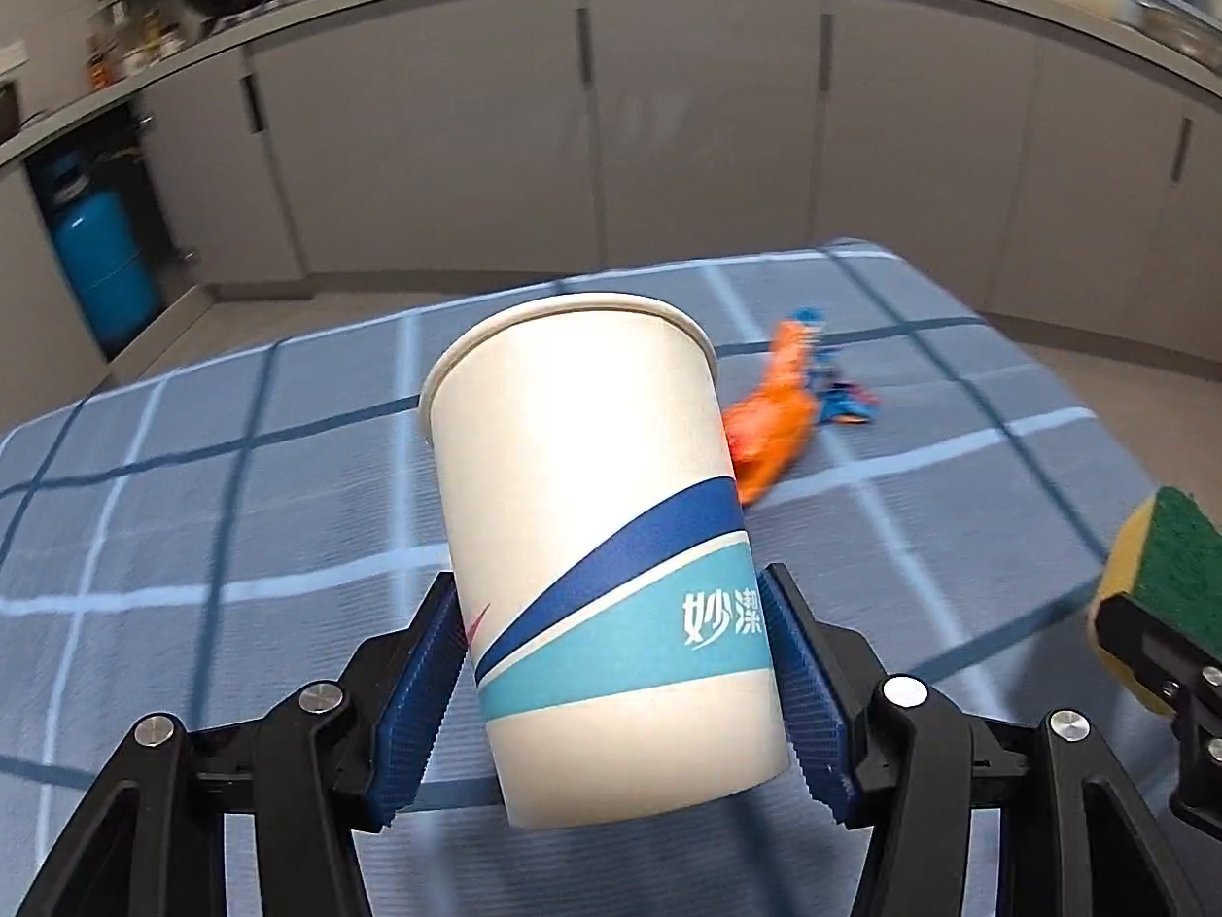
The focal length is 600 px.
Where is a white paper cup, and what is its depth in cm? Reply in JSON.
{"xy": [572, 416], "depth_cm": 9.6}
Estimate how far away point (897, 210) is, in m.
1.03
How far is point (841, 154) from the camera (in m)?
0.98
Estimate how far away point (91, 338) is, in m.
1.14
